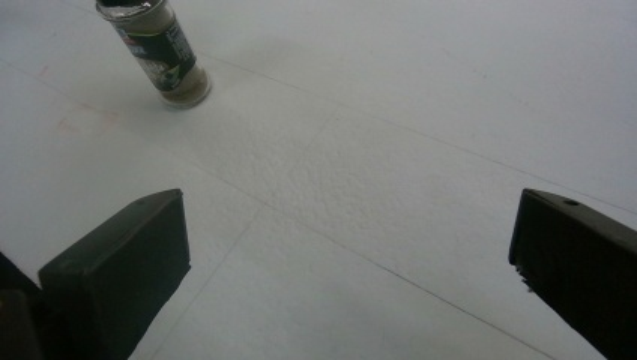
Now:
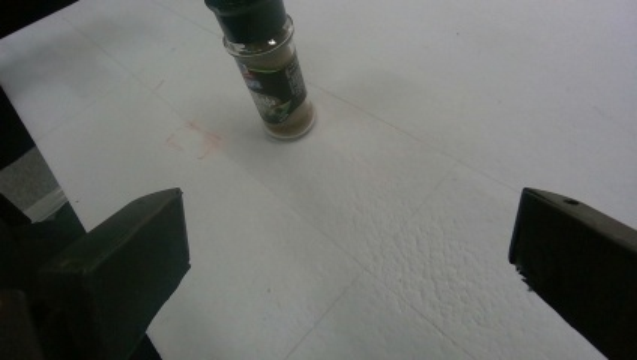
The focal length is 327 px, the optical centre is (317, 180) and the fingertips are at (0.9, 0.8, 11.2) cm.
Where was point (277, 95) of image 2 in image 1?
[164, 60]
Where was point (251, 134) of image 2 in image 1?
[149, 106]
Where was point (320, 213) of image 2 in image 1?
[222, 165]
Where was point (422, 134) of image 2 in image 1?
[308, 86]
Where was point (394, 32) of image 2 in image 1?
[278, 1]
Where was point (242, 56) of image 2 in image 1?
[118, 20]
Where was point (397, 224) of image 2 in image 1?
[290, 162]
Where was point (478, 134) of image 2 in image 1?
[355, 80]
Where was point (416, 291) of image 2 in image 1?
[310, 213]
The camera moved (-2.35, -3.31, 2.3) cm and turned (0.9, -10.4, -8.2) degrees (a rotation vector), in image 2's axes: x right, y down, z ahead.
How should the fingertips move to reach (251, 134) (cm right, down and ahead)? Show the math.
Match in image 1: (149, 106)
Lens distortion: small
Without the rotation = (149, 106) rotated by (-0.9, 10.4, 8.2) degrees = (229, 99)
Disparity in y = 99 - 134 = -35 px
Pixels from centre = 99 - 180 = -81 px
Depth = (focal length * move down - pixels from centre * move ahead) / disparity = (327 * (-3.31) - (-81) * 2.3) / (-35) = (-1082.37 - (-186.3)) / (-35) = -896.07 / (-35) = 25.6 cm
Right of the camera = (x - centre x) * depth / focal length = (251 - 317) * 25.6 / 327 = -5.2 cm
Down from the camera = (y - centre y) * depth / focal length = (134 - 180) * 25.6 / 327 = -3.6 cm
Offset = (right, down, depth) - fingertips = (-5.2, -3.6, 25.6) - (0.9, 0.8, 11.2) = (-6.1, -4.4, 14.4) cm
Is that point where the fingertips would close? no
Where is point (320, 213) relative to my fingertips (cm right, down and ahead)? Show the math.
Match in image 1: (222, 165)
Lens distortion: small
Without the rotation = (222, 165) rotated by (-0.9, 10.4, 8.2) degrees = (286, 162)
Disparity in y = 162 - 213 = -51 px
Pixels from centre = 162 - 180 = -18 px
Depth = (focal length * move down - pixels from centre * move ahead) / disparity = (327 * (-3.31) - (-18) * 2.3) / (-51) = (-1082.37 - (-41.4)) / (-51) = -1040.97 / (-51) = 20.4 cm
Right of the camera = (x - centre x) * depth / focal length = (320 - 317) * 20.4 / 327 = 0.2 cm
Down from the camera = (y - centre y) * depth / focal length = (213 - 180) * 20.4 / 327 = 2.1 cm
Offset = (right, down, depth) - fingertips = (0.2, 2.1, 20.4) - (0.9, 0.8, 11.2) = (-0.7, 1.3, 9.2) cm
Is that point where the fingertips would close? no
